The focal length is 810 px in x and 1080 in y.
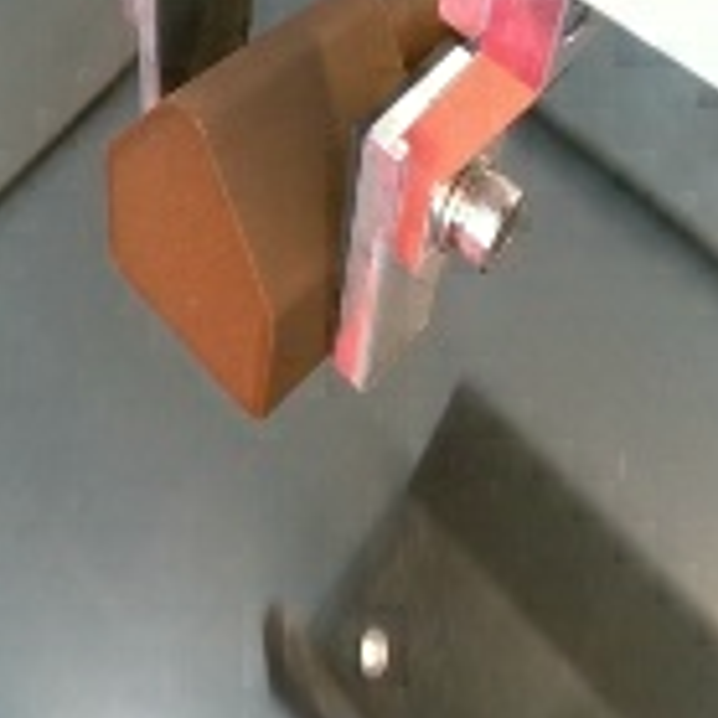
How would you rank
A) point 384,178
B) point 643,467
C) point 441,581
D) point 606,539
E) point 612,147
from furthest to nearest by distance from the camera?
point 612,147
point 643,467
point 441,581
point 606,539
point 384,178

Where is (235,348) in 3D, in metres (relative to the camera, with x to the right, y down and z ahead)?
(-0.020, -0.001, 0.126)

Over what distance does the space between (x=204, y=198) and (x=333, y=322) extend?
0.026 m

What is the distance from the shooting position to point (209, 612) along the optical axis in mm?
300

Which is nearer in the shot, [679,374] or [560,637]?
[560,637]

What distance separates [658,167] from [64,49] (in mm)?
266

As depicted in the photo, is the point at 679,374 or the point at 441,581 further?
the point at 679,374

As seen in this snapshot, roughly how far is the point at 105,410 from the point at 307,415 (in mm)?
84

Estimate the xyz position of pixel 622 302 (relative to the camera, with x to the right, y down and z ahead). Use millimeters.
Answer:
(109, -17, 362)

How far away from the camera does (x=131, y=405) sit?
329mm

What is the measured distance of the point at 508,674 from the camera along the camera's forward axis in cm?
29.4

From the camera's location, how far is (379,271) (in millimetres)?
117

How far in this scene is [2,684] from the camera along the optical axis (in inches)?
11.15

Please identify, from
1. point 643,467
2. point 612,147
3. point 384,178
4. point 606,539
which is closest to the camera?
point 384,178

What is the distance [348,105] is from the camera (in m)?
0.130

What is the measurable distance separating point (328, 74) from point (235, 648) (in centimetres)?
20.6

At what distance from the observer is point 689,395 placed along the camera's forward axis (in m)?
0.347

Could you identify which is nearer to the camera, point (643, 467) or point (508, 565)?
point (508, 565)

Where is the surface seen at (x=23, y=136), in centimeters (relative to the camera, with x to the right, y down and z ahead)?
(-15.5, -7.8, 35.9)

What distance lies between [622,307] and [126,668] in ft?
0.758

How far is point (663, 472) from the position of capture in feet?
1.096

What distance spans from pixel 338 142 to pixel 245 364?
0.030 meters

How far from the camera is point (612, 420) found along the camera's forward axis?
34.1 cm
